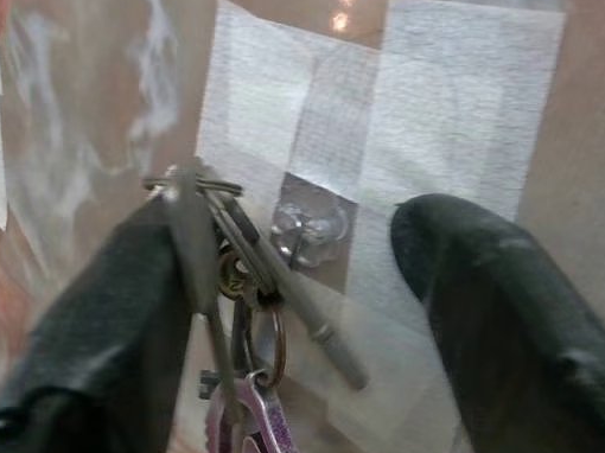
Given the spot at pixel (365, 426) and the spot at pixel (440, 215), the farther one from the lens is the spot at pixel (365, 426).
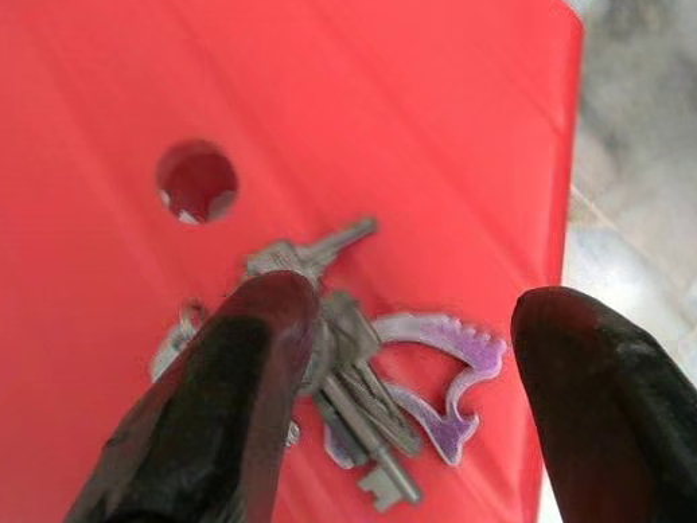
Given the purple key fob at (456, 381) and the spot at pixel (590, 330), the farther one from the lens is the purple key fob at (456, 381).
